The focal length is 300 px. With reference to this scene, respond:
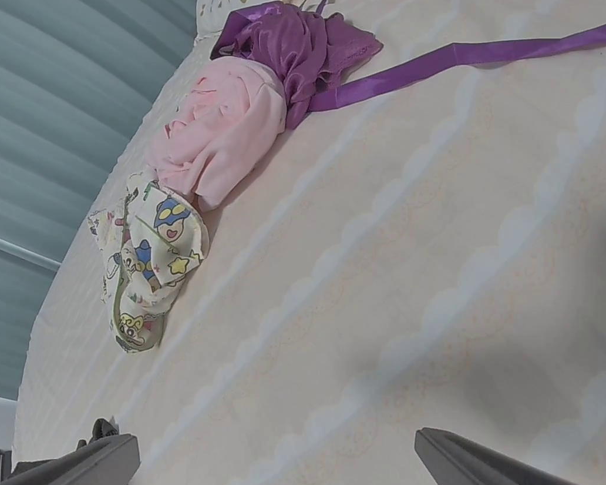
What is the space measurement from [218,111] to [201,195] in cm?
8.6

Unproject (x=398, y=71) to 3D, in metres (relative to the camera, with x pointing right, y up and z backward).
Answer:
(0.077, 0.136, -0.227)

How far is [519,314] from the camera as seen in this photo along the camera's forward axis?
0.119 m

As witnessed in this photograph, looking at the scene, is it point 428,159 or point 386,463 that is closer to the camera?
point 386,463

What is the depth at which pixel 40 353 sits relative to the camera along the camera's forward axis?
2.586 ft

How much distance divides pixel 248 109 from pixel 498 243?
23.3cm

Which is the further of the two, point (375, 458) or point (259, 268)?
point (259, 268)

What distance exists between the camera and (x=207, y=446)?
0.188 metres

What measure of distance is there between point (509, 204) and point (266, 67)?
265mm

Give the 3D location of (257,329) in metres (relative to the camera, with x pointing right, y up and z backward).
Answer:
(-0.032, -0.062, -0.212)

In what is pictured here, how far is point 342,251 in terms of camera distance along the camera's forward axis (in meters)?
0.197

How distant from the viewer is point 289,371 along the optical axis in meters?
0.179

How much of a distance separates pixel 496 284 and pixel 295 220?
5.90 inches

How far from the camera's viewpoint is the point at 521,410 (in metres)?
0.100

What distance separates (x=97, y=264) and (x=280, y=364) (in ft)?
2.055

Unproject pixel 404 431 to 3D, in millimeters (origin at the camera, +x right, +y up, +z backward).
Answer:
(50, -86, -123)

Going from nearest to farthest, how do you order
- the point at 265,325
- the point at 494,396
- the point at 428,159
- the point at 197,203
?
the point at 494,396 → the point at 428,159 → the point at 265,325 → the point at 197,203

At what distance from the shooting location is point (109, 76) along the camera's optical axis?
116.8 cm

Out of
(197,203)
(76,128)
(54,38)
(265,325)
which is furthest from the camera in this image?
(76,128)

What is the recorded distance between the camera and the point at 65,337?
594 millimetres

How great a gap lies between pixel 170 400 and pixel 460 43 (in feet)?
1.222

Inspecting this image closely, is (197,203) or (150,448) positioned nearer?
(150,448)

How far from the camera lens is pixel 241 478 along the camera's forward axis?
160 mm
